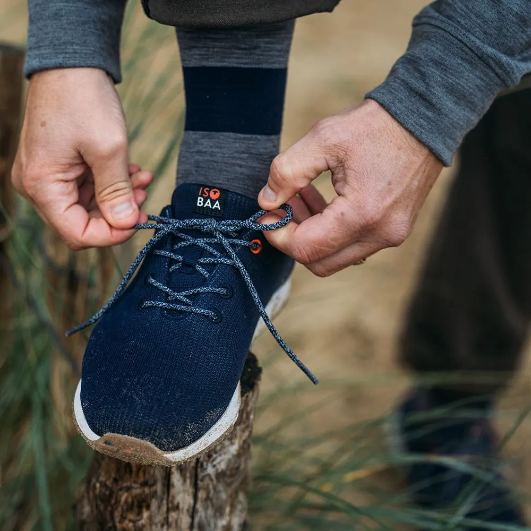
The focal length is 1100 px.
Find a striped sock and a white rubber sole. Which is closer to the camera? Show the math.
Striped sock: pixel (232, 105), depth: about 79.1 cm
White rubber sole: pixel (196, 447), depth: about 69.8 cm
Compare the depths: 69.8 < 79.1
Answer: white rubber sole
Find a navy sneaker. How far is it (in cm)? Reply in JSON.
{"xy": [182, 331], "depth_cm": 71.5}
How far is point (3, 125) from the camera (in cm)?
100.7
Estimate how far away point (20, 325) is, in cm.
102.8
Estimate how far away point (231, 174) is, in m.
0.789
